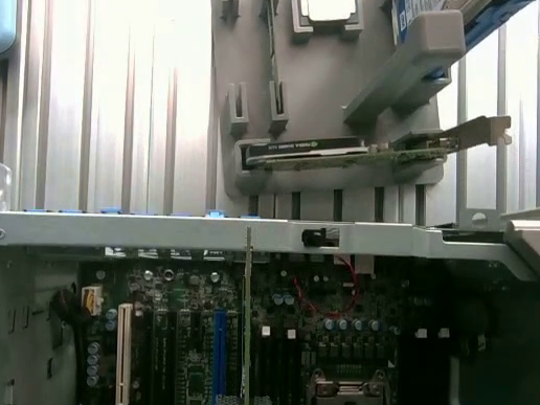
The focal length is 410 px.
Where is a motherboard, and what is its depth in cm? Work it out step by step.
Pixel: (163, 381)
Edges: (80, 359), (395, 356)
Size in the image = √((395 - 80)² + (359 - 356)²) = 315 px
Real size ≈ 27.8 cm
Depth = focal length × real size / size in the image = 410 × 27.8 / 315 = 36.2 cm
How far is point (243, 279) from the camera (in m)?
0.367
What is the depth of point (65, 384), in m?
0.332
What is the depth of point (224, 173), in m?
0.382
